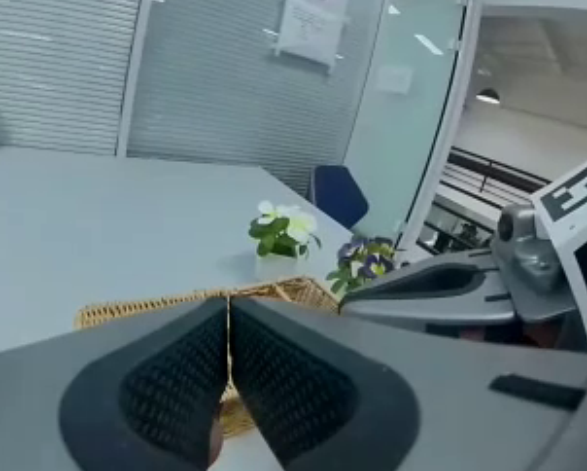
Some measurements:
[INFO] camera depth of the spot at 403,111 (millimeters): 1683
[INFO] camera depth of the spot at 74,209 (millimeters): 517
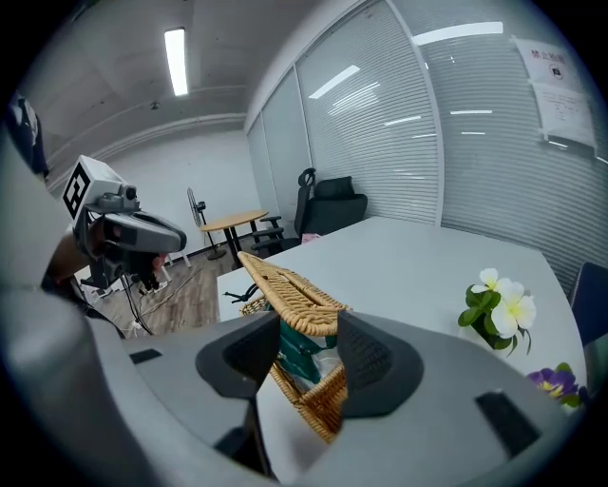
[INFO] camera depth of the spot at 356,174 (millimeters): 954
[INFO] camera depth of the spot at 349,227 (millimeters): 784
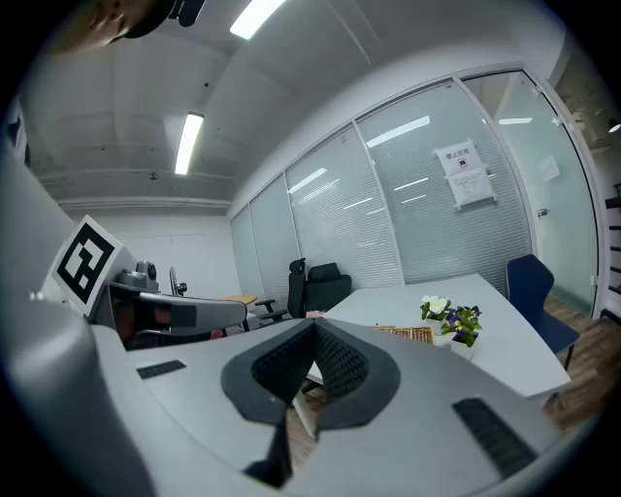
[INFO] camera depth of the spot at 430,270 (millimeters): 940
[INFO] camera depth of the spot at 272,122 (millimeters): 2012
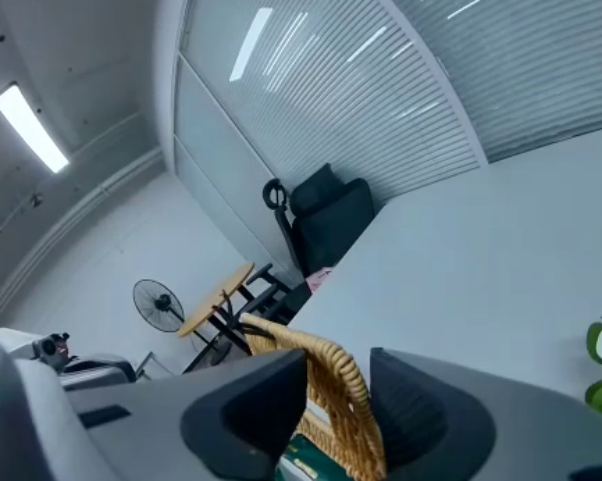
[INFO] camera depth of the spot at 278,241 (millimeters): 1985
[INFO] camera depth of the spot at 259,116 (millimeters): 1095
